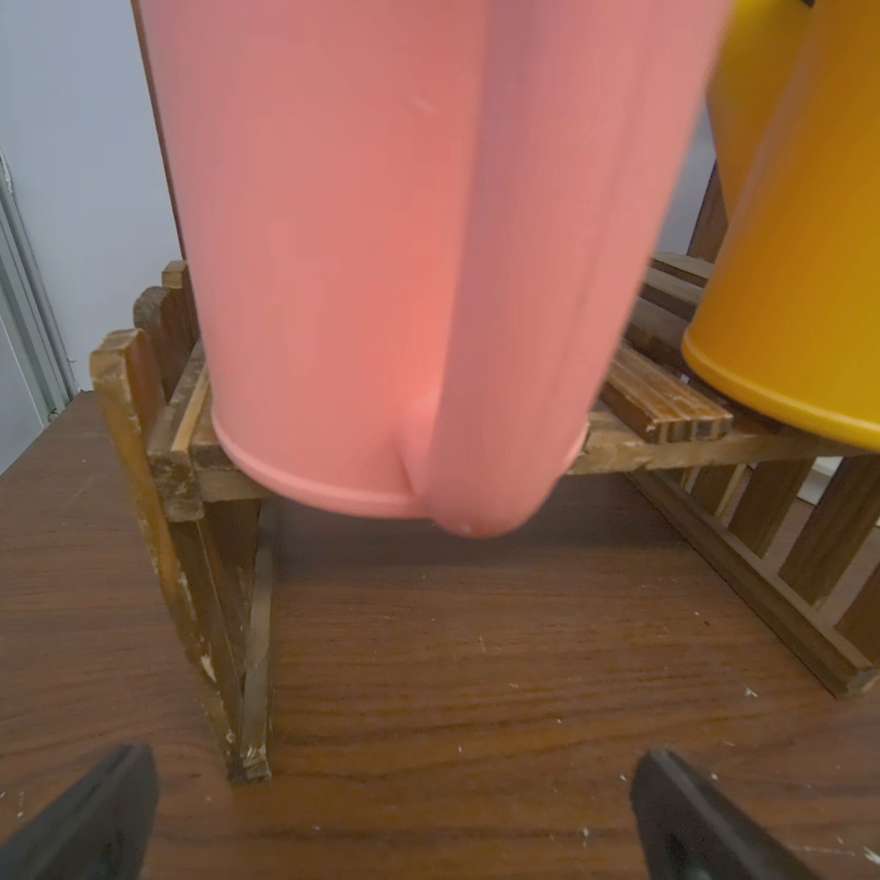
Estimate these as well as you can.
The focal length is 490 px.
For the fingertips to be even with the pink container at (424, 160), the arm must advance 1.9 cm.
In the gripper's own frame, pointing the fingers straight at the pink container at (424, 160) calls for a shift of 0.5 cm to the right and 9.3 cm up.
